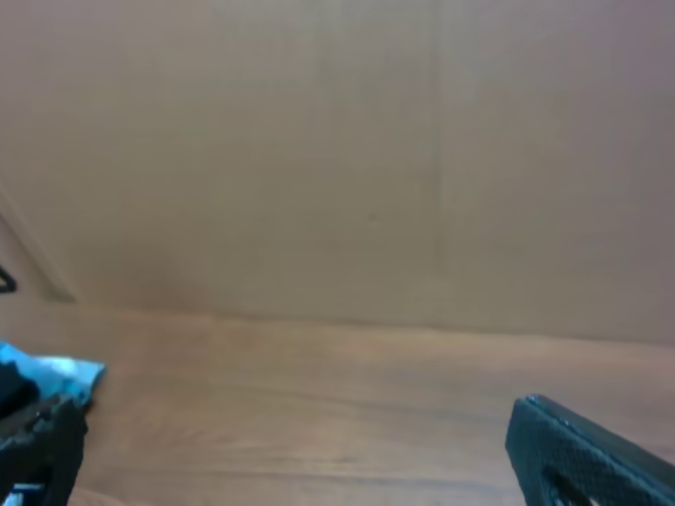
How far back is the point at 86,203 relative to the point at 428,182, as seen by the camera?
(A) 0.180 metres (B) 0.317 metres
(A) 0.180 metres
How far back is the point at 269,360 relative to the point at 234,475, as seen by the camera?
(A) 0.176 metres (B) 0.101 metres
(A) 0.176 metres
How far back is the point at 286,411 relative to the point at 291,72, as seen by the camera?
(A) 0.069 metres (B) 0.109 metres
(B) 0.109 metres
Let me check the distance from the point at 286,411 to the point at 428,182.
(A) 0.753 metres (B) 0.408 metres
(B) 0.408 metres
Work out how far the point at 564,38 is from the camera's viewpoint.
(A) 0.769 metres (B) 0.515 metres (C) 1.148 metres
(B) 0.515 metres
dist the point at 86,203 to the point at 291,72?
(A) 0.242 metres (B) 0.498 metres
(B) 0.498 metres
Could you tell me how far apart the point at 234,475 and the point at 564,38 really are?
(A) 0.130 metres (B) 0.393 metres (C) 0.227 metres (D) 0.683 metres
(D) 0.683 metres
